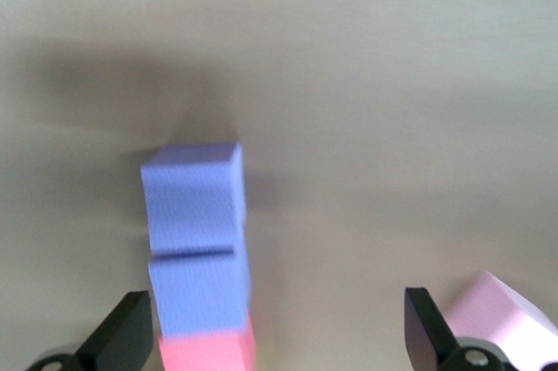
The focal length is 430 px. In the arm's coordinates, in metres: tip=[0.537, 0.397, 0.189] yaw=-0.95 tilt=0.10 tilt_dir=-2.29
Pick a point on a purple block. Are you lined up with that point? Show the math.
Purple block: pixel (195, 188)
Going straight down, the gripper lands at: (285, 167)
Error right in the image: about -0.057 m
Error up in the image: about 0.005 m, after correcting for the viewing angle (in raw pixels, the point is below the landing spot)
Image right, in the arm's axes = (cos(yaw), sin(yaw)) = (cos(-0.95), sin(-0.95)) = (0.582, -0.813)
Image up, in the arm's axes = (-sin(yaw), cos(yaw)) = (0.813, 0.582)
Move = error right * image right + error up * image up = -0.057 * (0.582, -0.813) + 0.005 * (0.813, 0.582) = (-0.029, 0.049) m
Goal = tip + move = (0.537, 0.397) + (-0.029, 0.049) = (0.508, 0.446) m
Distance to move = sqrt((-0.029)^2 + 0.049^2) = 0.057 m
Lined up (within 0.02 m)? 0.057 >= 0.02, so no
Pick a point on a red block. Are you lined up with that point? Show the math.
Red block: pixel (209, 366)
Going straight down, the gripper lands at: (285, 167)
Error right in the image: about -0.058 m
Error up in the image: about -0.134 m
Image right, in the arm's axes = (cos(yaw), sin(yaw)) = (cos(-0.95), sin(-0.95)) = (0.582, -0.813)
Image up, in the arm's axes = (-sin(yaw), cos(yaw)) = (0.813, 0.582)
Move = error right * image right + error up * image up = -0.058 * (0.582, -0.813) + (-0.134) * (0.813, 0.582) = (-0.143, -0.031) m
Goal = tip + move = (0.537, 0.397) + (-0.143, -0.031) = (0.394, 0.366) m
Distance to move = sqrt((-0.143)^2 + (-0.031)^2) = 0.146 m
Lined up (within 0.02 m)? 0.146 >= 0.02, so no
